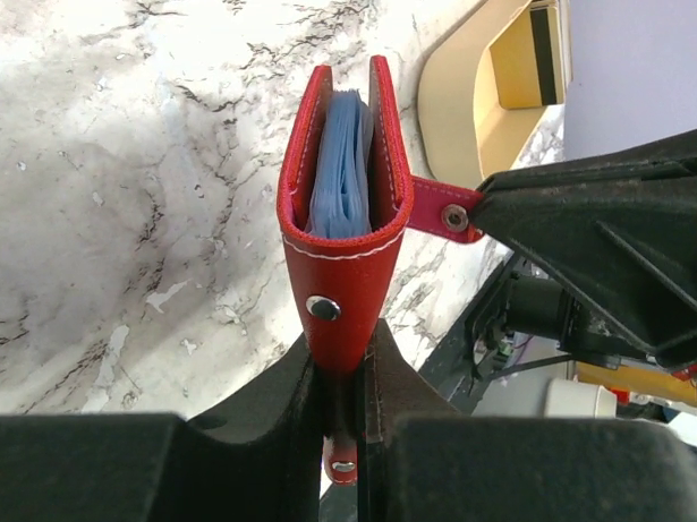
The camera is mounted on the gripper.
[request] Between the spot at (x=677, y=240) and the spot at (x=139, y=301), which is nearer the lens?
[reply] spot at (x=677, y=240)
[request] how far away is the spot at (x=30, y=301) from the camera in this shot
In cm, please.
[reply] 15
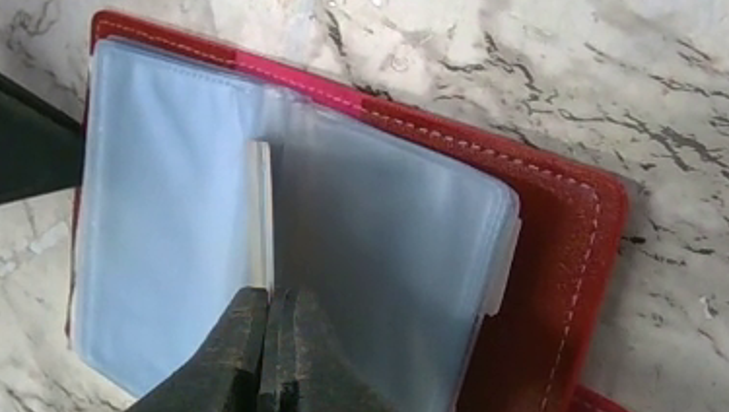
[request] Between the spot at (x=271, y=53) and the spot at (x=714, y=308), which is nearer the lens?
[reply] spot at (x=714, y=308)
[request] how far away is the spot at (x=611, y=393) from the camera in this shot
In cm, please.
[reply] 16
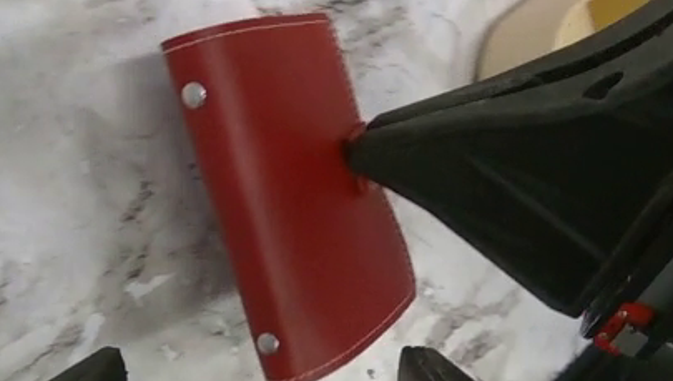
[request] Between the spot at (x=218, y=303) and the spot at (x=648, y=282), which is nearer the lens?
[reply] spot at (x=648, y=282)
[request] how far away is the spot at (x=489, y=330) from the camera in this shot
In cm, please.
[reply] 40
